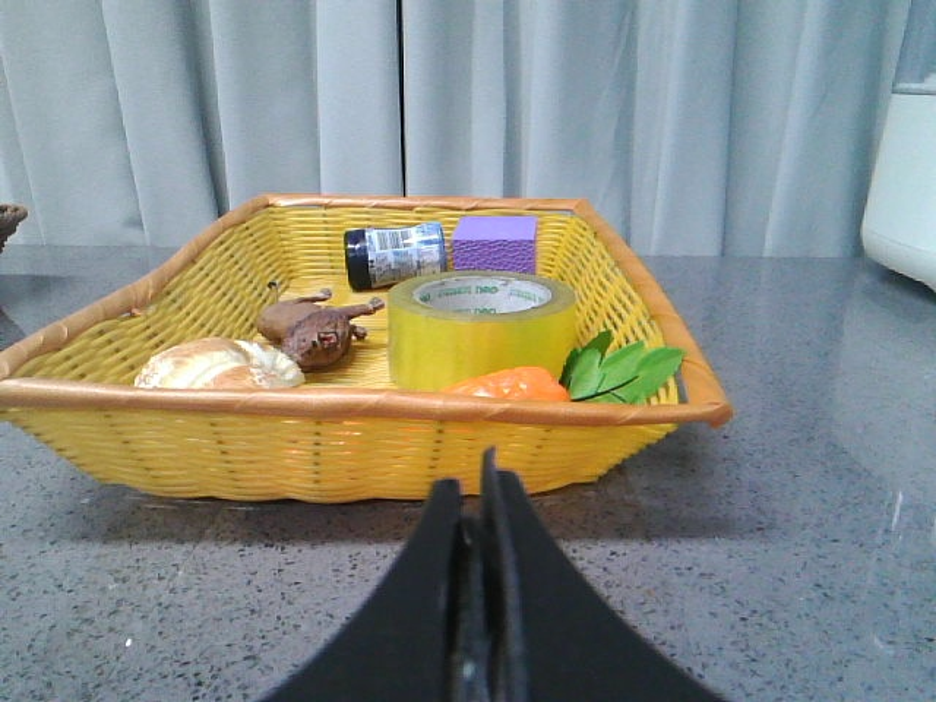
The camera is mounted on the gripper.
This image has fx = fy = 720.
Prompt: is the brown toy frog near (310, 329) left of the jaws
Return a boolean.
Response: True

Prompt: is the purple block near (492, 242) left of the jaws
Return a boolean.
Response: False

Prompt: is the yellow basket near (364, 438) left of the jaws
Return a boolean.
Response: True

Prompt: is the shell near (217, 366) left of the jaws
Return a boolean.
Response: True

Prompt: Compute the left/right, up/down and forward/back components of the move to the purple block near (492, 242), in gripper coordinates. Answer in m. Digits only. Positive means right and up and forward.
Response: 0.014, -0.046, 0.399

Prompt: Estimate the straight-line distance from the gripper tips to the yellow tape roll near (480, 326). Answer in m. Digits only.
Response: 0.260

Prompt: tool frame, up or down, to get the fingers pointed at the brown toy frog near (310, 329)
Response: down

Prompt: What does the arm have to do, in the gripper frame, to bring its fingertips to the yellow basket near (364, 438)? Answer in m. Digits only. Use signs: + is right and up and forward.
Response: -0.041, -0.061, 0.142

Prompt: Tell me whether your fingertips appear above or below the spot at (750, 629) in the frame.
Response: Above

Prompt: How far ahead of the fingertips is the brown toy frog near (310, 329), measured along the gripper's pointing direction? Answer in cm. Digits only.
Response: 29.9

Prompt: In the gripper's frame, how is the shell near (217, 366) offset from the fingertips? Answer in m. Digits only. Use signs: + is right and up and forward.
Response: -0.111, -0.052, 0.190

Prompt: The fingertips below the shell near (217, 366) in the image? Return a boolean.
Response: True

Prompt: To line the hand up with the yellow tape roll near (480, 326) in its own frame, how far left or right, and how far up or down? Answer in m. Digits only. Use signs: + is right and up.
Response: 0.004, -0.057

